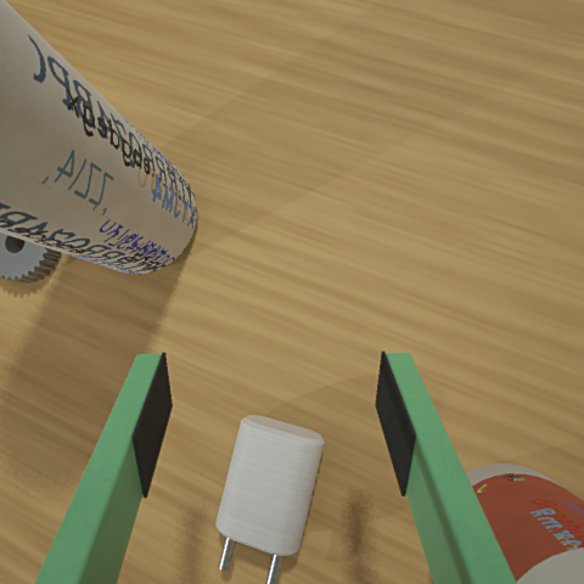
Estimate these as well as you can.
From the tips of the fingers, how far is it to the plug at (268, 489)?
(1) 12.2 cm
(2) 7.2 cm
2
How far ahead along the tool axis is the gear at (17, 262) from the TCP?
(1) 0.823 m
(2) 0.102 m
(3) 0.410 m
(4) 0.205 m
2
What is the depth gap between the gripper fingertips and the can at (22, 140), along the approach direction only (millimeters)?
15 mm
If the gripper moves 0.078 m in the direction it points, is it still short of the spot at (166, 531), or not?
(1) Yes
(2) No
2
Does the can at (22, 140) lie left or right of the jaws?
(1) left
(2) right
1
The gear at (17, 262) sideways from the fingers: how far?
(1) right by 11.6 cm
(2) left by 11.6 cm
2
